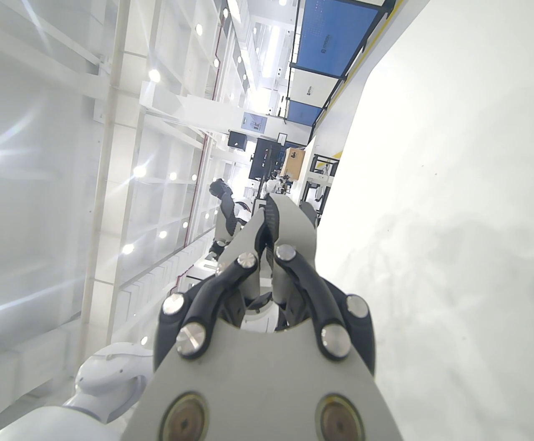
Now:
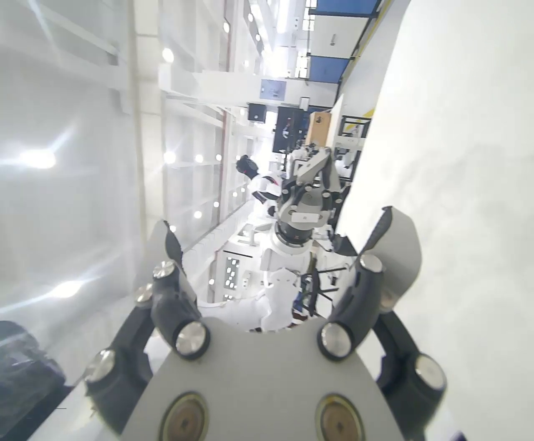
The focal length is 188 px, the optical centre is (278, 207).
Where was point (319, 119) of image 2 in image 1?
[294, 154]
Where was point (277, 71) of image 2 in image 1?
[259, 107]
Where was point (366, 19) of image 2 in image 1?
[337, 79]
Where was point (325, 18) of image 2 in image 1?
[303, 72]
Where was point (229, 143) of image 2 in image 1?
[206, 164]
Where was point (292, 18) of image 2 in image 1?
[276, 67]
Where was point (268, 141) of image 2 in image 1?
[246, 167]
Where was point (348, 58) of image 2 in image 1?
[321, 107]
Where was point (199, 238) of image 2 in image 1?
[160, 261]
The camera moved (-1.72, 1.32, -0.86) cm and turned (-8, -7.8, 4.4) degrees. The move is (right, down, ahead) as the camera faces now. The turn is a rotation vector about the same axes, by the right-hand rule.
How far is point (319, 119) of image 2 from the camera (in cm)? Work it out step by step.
In image 1: (294, 154)
Lens distortion: small
With the camera's turn undone = (294, 154) rotated by (8, 7.8, -4.4) degrees = (316, 121)
Disparity in x = 316 − 319 = -3 px, too small to triangulate
Depth by eye ≈ 167.8 cm
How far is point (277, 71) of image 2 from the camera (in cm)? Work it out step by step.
In image 1: (259, 107)
Lens distortion: small
With the camera's turn undone = (259, 107) rotated by (8, 7.8, -4.4) degrees = (275, 72)
Disparity in x = 275 − 277 = -2 px, too small to triangulate
Depth by eye ≈ 494.0 cm
